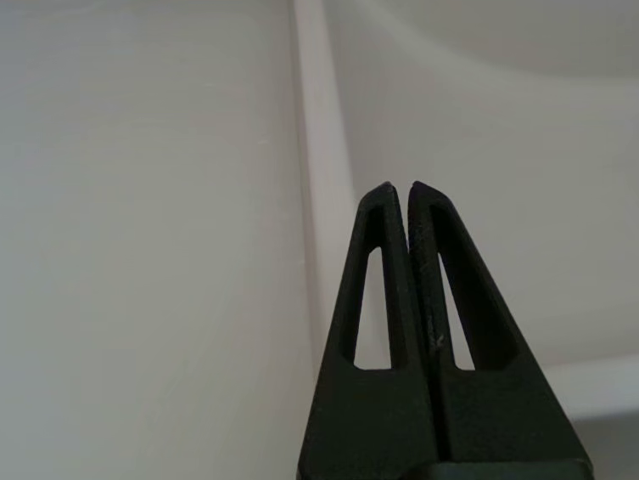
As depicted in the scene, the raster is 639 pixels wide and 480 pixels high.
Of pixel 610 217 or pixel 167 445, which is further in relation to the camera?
pixel 610 217

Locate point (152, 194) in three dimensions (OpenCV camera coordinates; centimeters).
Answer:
(-8.8, -2.4, 29.5)

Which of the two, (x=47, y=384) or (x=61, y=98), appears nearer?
(x=47, y=384)

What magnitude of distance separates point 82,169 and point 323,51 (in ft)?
0.510

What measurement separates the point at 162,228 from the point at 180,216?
1.1 centimetres

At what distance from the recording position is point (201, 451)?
0.209 m

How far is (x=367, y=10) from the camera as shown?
390 millimetres

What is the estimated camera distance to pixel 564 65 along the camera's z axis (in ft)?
1.384

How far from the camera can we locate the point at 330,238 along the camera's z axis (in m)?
0.172

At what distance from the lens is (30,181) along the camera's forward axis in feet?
1.013

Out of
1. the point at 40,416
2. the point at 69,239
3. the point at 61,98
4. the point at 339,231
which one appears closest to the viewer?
the point at 339,231

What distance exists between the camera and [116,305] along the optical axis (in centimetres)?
25.2

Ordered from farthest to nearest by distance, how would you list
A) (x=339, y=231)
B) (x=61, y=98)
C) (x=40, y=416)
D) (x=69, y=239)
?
(x=61, y=98) > (x=69, y=239) > (x=40, y=416) > (x=339, y=231)

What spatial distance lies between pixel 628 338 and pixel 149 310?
246 mm

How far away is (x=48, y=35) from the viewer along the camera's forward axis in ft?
1.338

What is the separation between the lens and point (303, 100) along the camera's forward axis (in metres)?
0.222

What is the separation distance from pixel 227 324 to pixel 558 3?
1.126 feet

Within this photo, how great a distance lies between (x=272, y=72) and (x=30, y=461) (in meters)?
0.253

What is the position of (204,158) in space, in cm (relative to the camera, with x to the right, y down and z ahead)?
(-6.4, -4.6, 31.0)

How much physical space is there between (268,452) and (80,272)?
0.128 metres

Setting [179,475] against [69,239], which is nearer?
[179,475]

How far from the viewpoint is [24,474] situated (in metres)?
0.208

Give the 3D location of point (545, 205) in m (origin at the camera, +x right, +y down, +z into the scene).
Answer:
(0.148, -0.023, 0.350)
